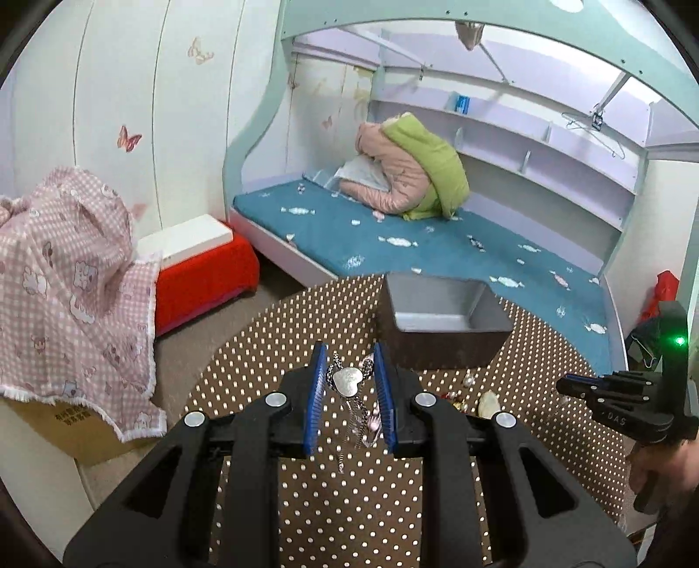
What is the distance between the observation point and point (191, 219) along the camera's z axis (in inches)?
47.12

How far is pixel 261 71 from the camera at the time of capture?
102.3 cm

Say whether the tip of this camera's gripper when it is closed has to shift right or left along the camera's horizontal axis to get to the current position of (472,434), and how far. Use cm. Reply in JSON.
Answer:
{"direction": "right", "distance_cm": 3.5}

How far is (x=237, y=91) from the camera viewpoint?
1007 millimetres

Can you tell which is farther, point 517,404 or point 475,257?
point 475,257

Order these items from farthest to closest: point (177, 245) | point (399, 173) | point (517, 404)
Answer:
point (399, 173), point (177, 245), point (517, 404)

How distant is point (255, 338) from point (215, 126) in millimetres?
1244

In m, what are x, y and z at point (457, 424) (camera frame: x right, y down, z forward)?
(0.029, 0.038, 0.060)

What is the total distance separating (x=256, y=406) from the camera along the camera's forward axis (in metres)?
0.070

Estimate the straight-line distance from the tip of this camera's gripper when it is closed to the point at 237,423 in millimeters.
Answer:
76

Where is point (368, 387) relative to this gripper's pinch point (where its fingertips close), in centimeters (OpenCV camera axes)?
(1.9, 7.5, 13.1)

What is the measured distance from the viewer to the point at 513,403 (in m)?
0.250

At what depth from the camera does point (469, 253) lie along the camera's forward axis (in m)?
1.146

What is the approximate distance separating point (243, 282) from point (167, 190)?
614 millimetres

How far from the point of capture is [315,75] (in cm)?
126.0

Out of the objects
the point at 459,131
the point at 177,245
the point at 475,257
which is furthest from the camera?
the point at 459,131

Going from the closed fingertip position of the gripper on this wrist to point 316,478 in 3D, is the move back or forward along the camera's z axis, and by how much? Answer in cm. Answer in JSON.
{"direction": "forward", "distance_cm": 4.8}

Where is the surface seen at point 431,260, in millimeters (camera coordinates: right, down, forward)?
(328, -83, 1044)

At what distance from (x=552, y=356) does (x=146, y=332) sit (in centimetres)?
114.1

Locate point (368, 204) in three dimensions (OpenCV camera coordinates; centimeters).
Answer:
(9.8, -41.3, 140.8)

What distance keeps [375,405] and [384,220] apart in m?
1.138

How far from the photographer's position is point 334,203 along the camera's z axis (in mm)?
1385

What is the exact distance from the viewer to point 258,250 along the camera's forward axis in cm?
124.3

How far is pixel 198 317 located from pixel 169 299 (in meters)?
0.248

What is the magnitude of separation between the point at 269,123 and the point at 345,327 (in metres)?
1.368

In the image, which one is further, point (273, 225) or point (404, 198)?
point (404, 198)

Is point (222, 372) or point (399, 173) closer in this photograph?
point (222, 372)
